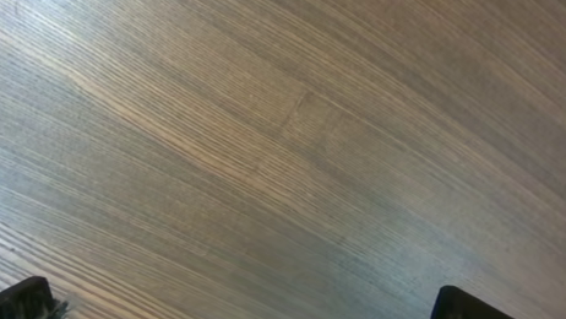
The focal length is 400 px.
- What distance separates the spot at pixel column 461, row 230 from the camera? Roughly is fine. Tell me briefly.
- Roughly 39 centimetres.
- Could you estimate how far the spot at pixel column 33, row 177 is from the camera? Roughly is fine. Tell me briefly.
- The spot at pixel column 33, row 177 sits about 30 centimetres away.
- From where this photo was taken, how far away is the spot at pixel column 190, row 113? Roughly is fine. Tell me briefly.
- The camera is 32 centimetres from the spot at pixel column 190, row 113.
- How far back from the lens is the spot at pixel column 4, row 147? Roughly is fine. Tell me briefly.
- Maybe 29 centimetres.
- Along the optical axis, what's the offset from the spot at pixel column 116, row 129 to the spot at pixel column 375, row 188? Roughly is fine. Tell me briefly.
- The spot at pixel column 375, row 188 is farther by 6 centimetres.
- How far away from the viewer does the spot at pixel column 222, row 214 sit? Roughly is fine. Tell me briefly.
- The depth is 34 centimetres.
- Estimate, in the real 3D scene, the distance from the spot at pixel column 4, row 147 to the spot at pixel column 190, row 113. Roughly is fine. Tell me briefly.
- Best guess: 15 centimetres.
